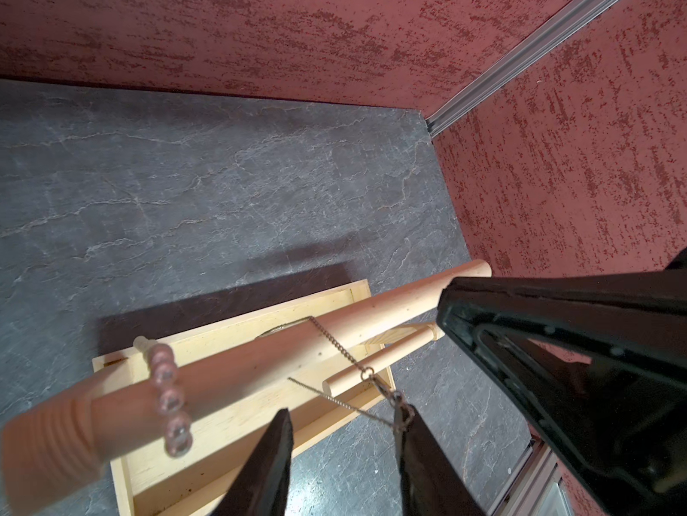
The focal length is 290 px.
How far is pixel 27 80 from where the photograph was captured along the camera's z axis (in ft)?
0.975

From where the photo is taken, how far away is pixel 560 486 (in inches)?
24.86

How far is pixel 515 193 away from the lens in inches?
23.50

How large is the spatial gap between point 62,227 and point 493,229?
0.709 meters

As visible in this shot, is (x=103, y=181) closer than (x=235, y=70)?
Yes

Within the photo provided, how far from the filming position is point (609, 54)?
45.2 cm

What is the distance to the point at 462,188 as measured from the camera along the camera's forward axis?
0.687 metres

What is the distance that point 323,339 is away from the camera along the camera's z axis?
0.404 feet

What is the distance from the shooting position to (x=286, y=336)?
4.68 inches

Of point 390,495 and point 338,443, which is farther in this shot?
point 390,495

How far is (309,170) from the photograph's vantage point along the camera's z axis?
1.456ft

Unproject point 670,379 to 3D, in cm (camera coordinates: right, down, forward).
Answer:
(8.1, 2.8, 7.1)

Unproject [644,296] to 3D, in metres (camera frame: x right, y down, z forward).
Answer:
(0.088, 0.010, 0.084)

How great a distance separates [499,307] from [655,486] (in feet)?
0.196

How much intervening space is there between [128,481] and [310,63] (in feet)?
1.569

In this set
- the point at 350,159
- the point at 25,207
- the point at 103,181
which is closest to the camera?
the point at 25,207

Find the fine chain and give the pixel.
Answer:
(332, 342)

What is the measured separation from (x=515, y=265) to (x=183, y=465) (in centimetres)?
65.3

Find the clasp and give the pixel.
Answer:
[384, 389]

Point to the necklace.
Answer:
(169,398)
